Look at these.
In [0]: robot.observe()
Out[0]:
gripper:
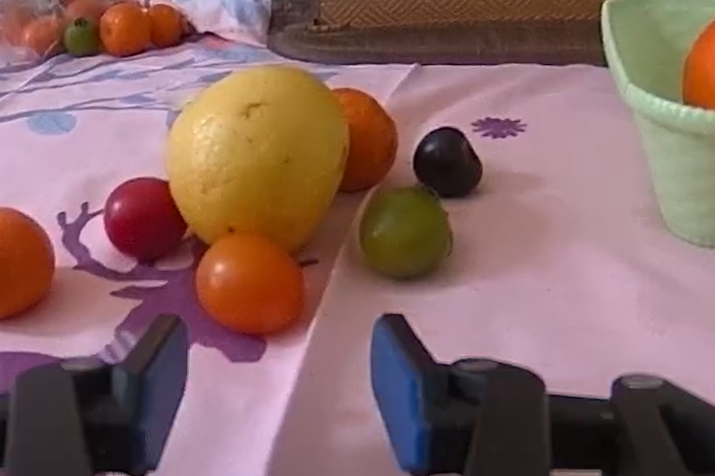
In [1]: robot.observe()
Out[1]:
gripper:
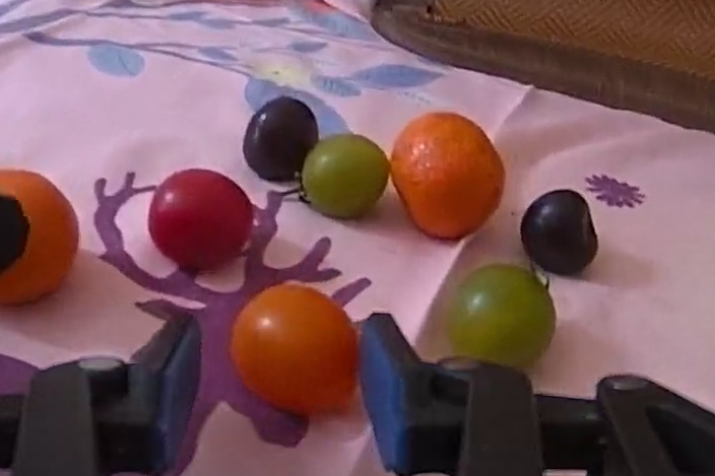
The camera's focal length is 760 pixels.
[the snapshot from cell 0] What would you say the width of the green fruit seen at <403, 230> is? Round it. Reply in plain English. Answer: Edge to edge, the green fruit seen at <403, 230> spans 3 centimeters.
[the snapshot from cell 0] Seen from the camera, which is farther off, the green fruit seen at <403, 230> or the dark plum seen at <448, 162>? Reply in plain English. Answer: Given the green fruit seen at <403, 230> and the dark plum seen at <448, 162>, the farther one from the lens is the dark plum.
